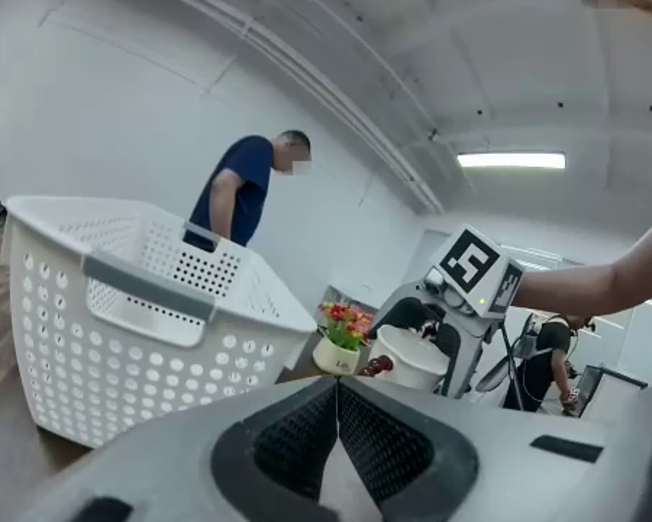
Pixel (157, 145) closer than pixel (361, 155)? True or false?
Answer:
True.
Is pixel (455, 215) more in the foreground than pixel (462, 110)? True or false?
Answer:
False.
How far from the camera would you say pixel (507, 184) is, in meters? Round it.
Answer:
~2.7 meters.
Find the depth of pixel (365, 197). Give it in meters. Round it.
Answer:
~3.3 meters.
